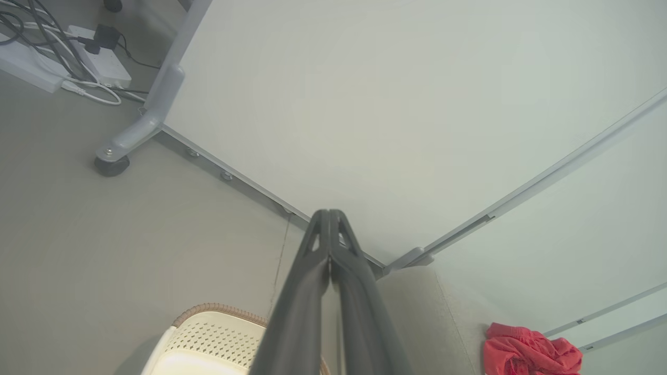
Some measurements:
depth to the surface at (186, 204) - 27 inches
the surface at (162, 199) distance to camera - 25 inches
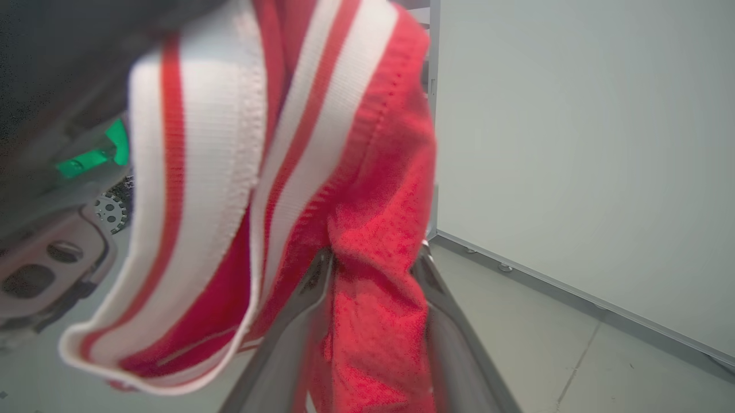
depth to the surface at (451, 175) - 31 inches
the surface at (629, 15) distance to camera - 16 inches
